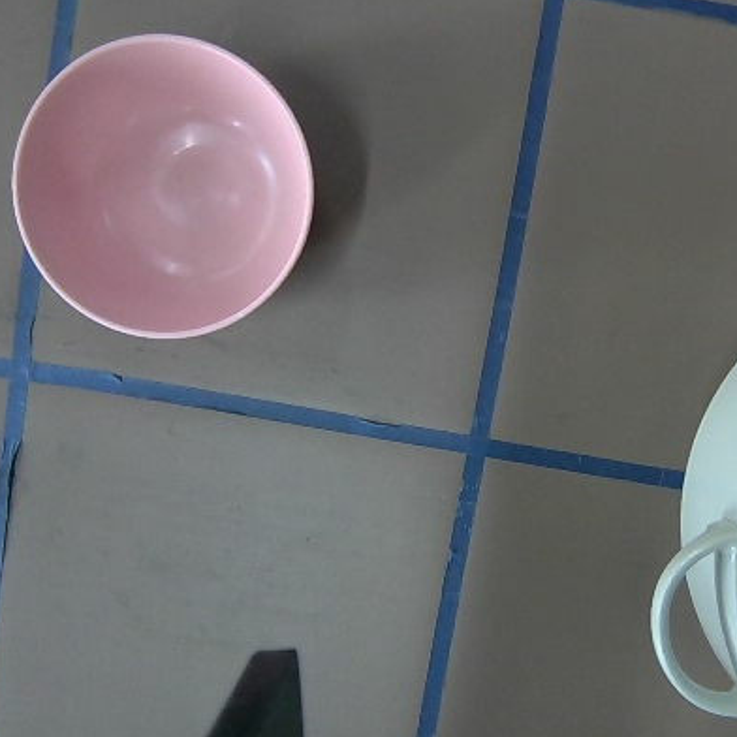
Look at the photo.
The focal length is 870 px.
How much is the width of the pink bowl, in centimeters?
13.4 centimeters

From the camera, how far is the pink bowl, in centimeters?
43.4 centimeters

